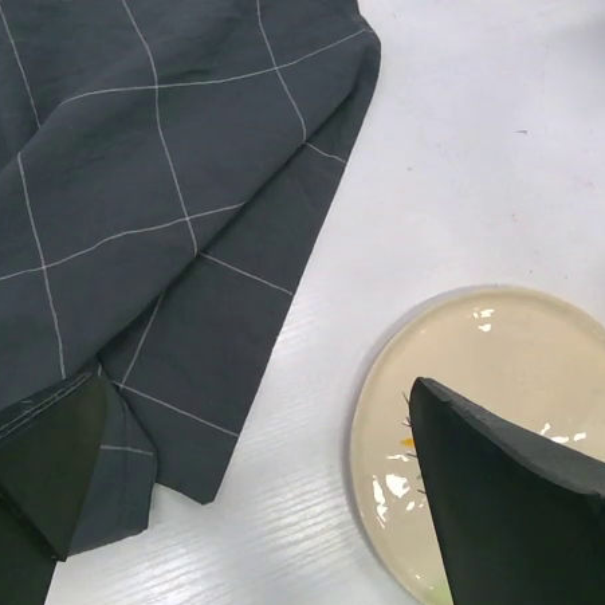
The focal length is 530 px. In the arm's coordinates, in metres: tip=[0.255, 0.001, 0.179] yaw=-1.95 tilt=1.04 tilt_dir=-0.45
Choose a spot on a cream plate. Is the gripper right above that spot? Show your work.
Cream plate: at (529, 356)
Going straight down, the gripper lands at: (233, 395)
Offset right in the image ≈ 0.192 m
Offset up in the image ≈ 0.028 m
Image right, in the arm's axes = (cos(yaw), sin(yaw)) = (cos(-1.95), sin(-1.95)) = (-0.370, -0.929)
Image up, in the arm's axes = (-sin(yaw), cos(yaw)) = (0.929, -0.370)
Move = offset right × image right + offset up × image up = 0.192 × (-0.370, -0.929) + 0.028 × (0.929, -0.370) = (-0.045, -0.189) m
Goal = tip + move = (0.255, 0.001) + (-0.045, -0.189) = (0.210, -0.188) m
Length of the move = √((-0.045)² + (-0.189)²) = 0.194 m
Lined up (within 0.02 m)? 0.194 ≥ 0.02, so no
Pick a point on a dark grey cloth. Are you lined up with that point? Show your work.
Dark grey cloth: at (82, 181)
Going straight down, the gripper lands at: (233, 395)
Offset right in the image ≈ -0.095 m
Offset up in the image ≈ 0.128 m
Image right, in the arm's axes = (cos(yaw), sin(yaw)) = (cos(-1.95), sin(-1.95)) = (-0.370, -0.929)
Image up, in the arm's axes = (-sin(yaw), cos(yaw)) = (0.929, -0.370)
Move = offset right × image right + offset up × image up = -0.095 × (-0.370, -0.929) + 0.128 × (0.929, -0.370) = (0.154, 0.041) m
Goal = tip + move = (0.255, 0.001) + (0.154, 0.041) = (0.409, 0.042) m
Length of the move = √(0.154² + 0.041²) = 0.159 m
Lined up (within 0.02 m)? 0.159 ≥ 0.02, so no
